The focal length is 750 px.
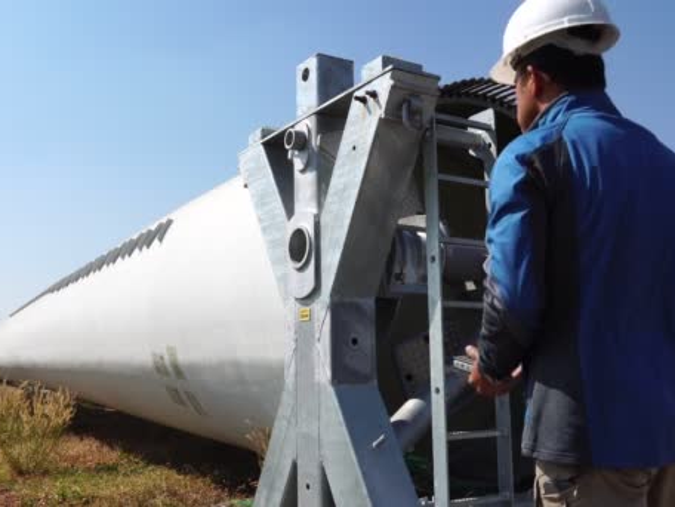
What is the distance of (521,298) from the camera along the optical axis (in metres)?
1.78

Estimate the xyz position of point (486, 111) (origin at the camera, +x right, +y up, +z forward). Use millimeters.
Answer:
(677, 644, 3463)

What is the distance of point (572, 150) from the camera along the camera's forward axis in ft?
6.03

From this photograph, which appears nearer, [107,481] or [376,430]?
[376,430]

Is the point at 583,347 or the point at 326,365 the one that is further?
the point at 326,365

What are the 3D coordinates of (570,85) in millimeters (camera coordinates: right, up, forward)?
(618, 446, 2026)

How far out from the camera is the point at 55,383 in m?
9.31

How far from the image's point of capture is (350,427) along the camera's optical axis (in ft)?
8.88

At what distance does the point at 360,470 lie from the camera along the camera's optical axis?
8.62 feet

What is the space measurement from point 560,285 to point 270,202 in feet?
5.82

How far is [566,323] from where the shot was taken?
1.81 metres

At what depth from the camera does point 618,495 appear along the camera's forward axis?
1.75 m

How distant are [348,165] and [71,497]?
443cm

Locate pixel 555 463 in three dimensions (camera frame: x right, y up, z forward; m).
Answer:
(0.51, -0.49, 1.77)

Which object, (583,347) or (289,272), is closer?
(583,347)

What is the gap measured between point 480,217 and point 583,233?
96.6 inches

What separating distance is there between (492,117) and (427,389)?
124 cm

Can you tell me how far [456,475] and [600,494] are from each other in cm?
214

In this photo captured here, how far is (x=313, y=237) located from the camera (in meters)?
2.97

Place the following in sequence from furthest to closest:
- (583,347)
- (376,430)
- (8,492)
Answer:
(8,492) > (376,430) > (583,347)

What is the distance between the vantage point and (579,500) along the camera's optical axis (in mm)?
1764

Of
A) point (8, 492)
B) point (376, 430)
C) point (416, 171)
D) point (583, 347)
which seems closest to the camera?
point (583, 347)

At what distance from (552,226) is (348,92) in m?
1.30
